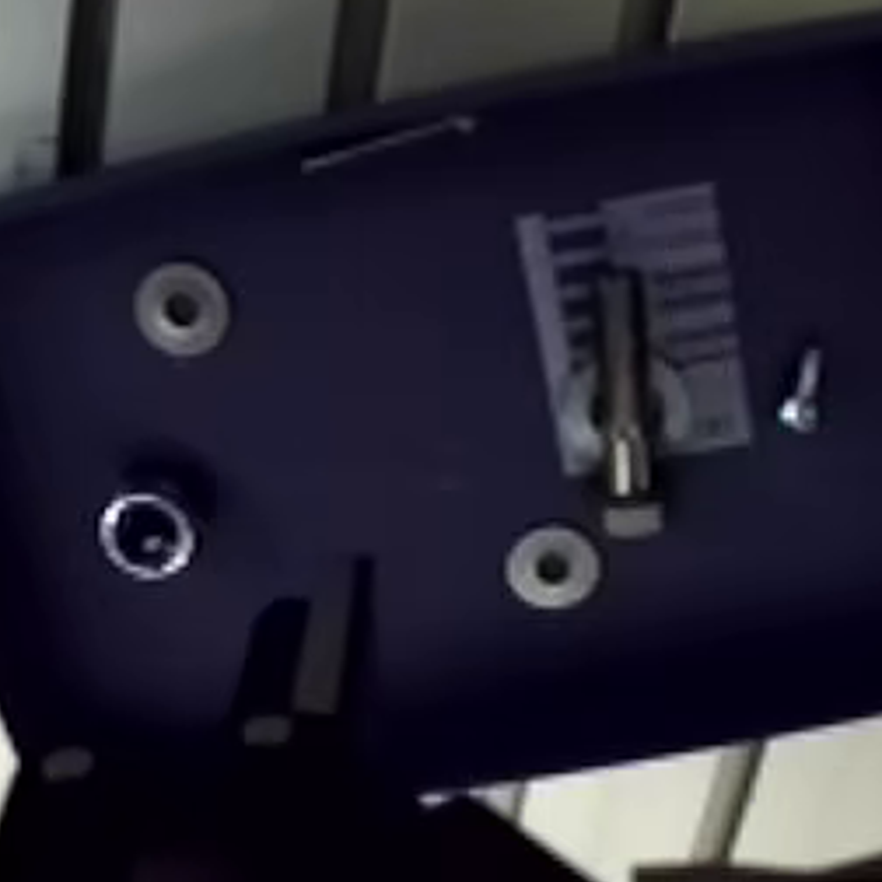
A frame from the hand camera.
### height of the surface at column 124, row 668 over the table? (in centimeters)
0.0

